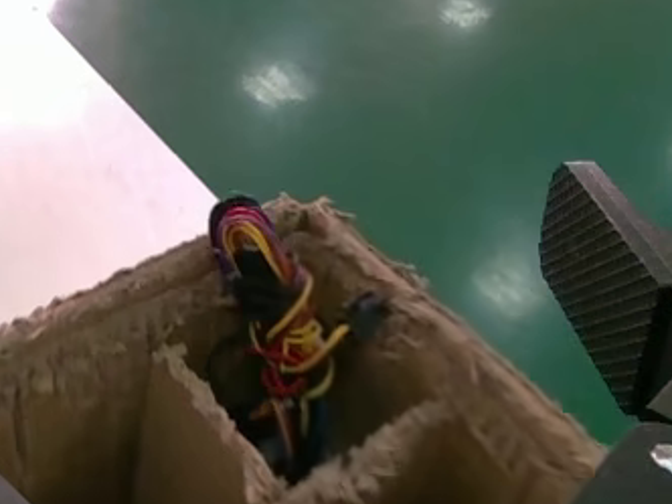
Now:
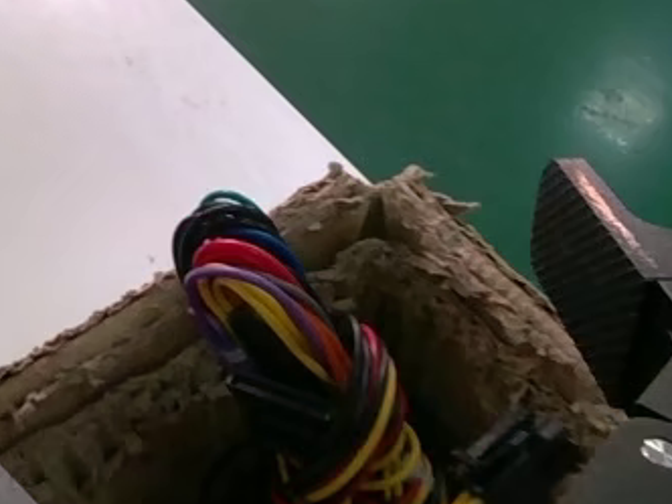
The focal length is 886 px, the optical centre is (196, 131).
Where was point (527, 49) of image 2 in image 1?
[420, 206]
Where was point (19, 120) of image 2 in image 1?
[19, 208]
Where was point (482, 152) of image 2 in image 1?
hidden
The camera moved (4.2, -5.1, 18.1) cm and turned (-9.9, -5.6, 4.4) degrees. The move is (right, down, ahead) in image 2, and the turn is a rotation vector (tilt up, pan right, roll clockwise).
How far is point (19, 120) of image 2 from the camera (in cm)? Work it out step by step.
Match in image 1: (19, 208)
Lens distortion: small
Corrected for the turn = (19, 208) rotated by (9.9, 5.6, -4.4) degrees = (108, 64)
Shift in x = 108 - 19 = 89 px
Pixels from centre = 108 - 196 = -88 px
Depth = (focal length * move right - pixels from centre * move ahead) / shift = (886 * 4.2 - (-88) * 18.1) / 89 = (3721.2 - (-1592.8)) / 89 = 5314 / 89 = 59.7 cm
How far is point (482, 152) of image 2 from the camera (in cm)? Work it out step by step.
Match in image 1: hidden, so can't triangulate
Estimated depth ~ 142.5 cm
